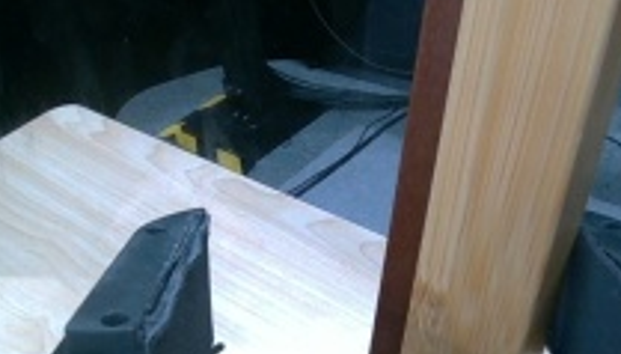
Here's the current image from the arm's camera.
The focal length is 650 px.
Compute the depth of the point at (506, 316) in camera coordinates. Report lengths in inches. 3.2
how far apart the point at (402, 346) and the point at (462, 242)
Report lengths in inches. 0.7
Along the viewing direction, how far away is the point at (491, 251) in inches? 3.1
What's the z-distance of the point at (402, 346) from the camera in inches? 3.5
